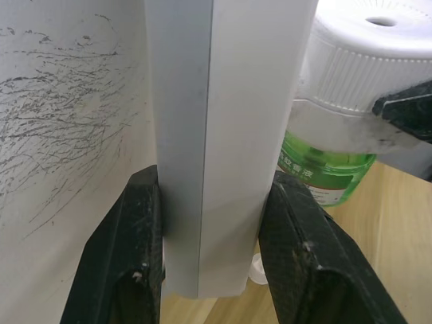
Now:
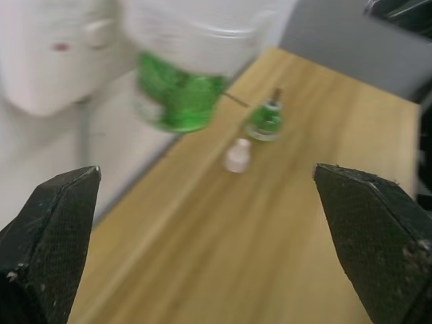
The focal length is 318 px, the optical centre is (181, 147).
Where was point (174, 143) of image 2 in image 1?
hidden
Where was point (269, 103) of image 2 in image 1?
hidden
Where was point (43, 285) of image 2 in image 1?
on the gripper
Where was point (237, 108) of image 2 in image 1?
hidden
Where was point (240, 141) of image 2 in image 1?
hidden
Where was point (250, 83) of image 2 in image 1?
hidden
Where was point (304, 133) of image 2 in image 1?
hidden
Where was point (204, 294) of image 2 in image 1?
out of view
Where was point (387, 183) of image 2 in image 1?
on the gripper
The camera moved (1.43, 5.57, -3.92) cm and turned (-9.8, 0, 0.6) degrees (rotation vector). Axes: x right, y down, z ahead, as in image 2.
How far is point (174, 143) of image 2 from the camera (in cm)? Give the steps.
Same point in image 1: hidden, so can't triangulate
Estimated depth ~ 41.1 cm
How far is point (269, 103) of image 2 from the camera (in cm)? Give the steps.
Same point in image 1: hidden, so can't triangulate
Estimated depth ~ 41.1 cm
